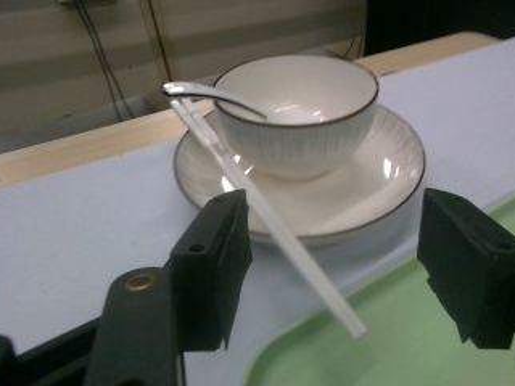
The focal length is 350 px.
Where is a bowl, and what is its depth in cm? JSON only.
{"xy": [314, 92], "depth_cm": 28.5}
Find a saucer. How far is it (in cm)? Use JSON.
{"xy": [327, 205], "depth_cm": 24.5}
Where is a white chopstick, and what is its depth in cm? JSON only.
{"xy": [296, 253], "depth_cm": 17.5}
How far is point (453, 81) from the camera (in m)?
0.406
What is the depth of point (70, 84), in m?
1.194
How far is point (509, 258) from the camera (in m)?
0.068
